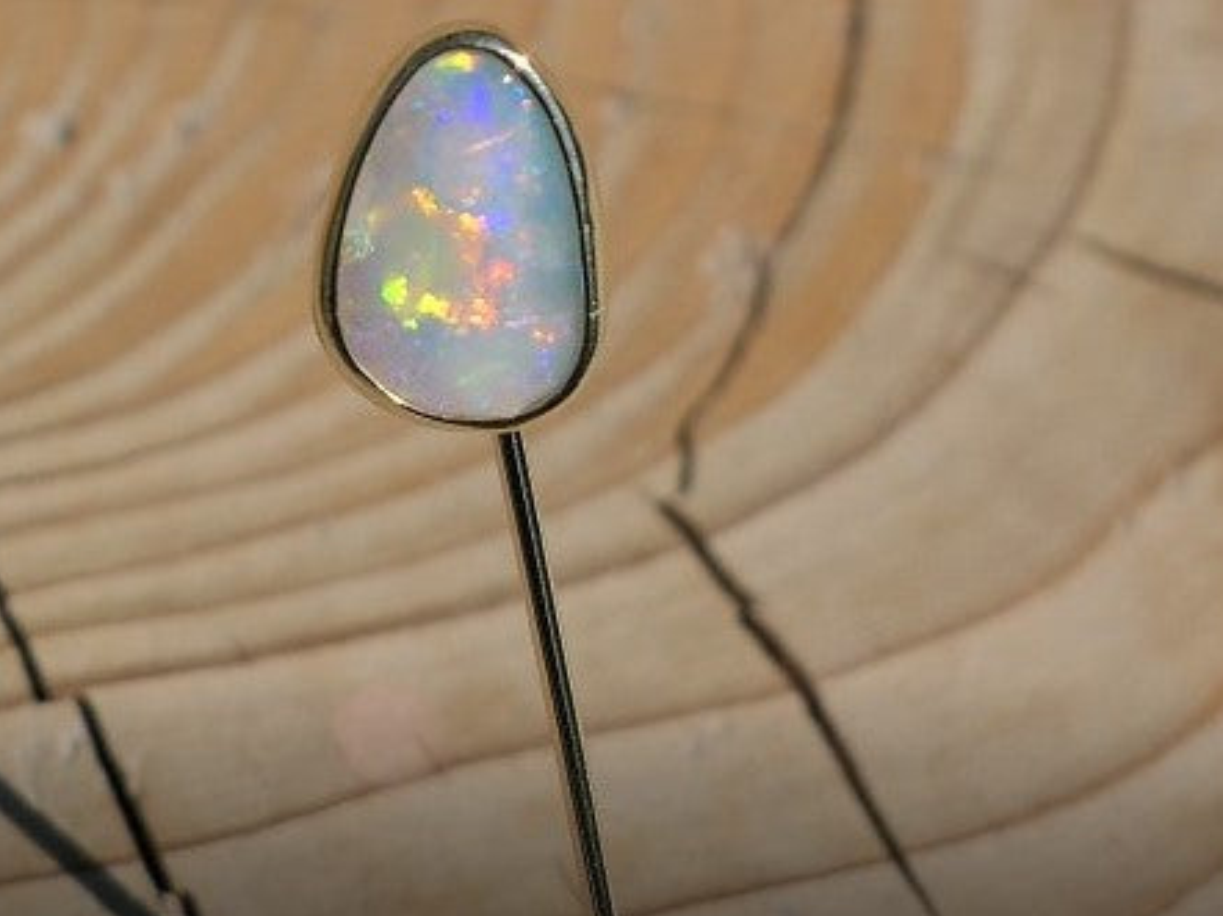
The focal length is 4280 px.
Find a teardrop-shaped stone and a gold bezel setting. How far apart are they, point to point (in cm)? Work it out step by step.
Teardrop-shaped stone: at (463, 242), depth: about 14.9 cm
Gold bezel setting: at (344, 203), depth: about 14.8 cm
Offset in the image plane: about 0.4 cm
Depth offset = 14.9 - 14.8 = 0.1 cm
Straight-line distance = sqrt(offset in the image plane^2 + depth offset^2) = sqrt(0.4^2 + 0.1^2) = 0.4 cm
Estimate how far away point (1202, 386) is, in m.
0.18
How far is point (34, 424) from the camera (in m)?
0.18
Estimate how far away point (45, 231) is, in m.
0.19
